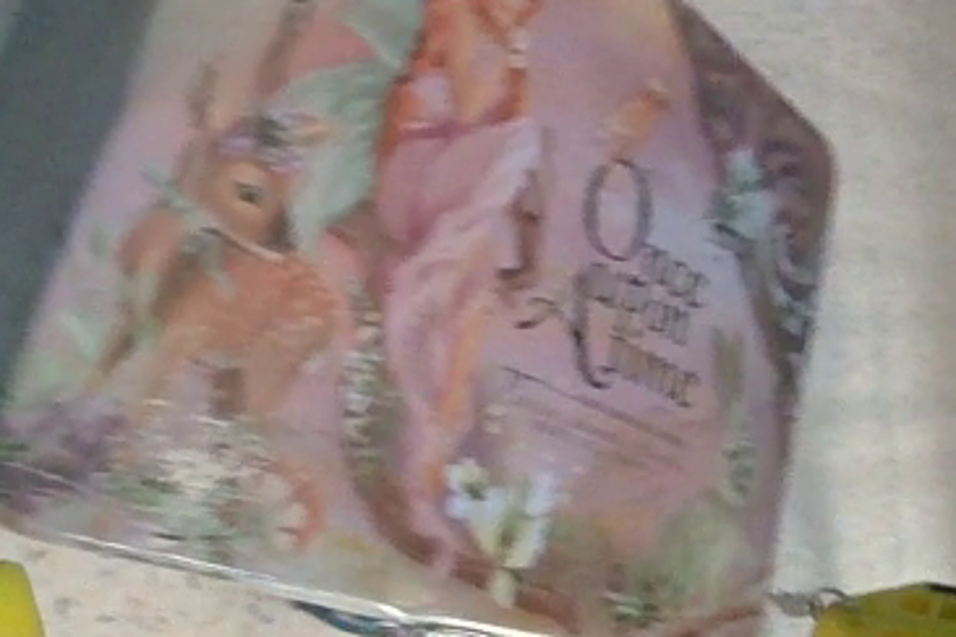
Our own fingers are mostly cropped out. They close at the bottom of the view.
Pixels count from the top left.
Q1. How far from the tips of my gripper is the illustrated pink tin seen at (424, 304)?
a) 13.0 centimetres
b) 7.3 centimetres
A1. a

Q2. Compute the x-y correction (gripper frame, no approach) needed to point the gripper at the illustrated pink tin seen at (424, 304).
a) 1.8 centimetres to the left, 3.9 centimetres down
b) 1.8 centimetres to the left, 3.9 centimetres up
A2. a

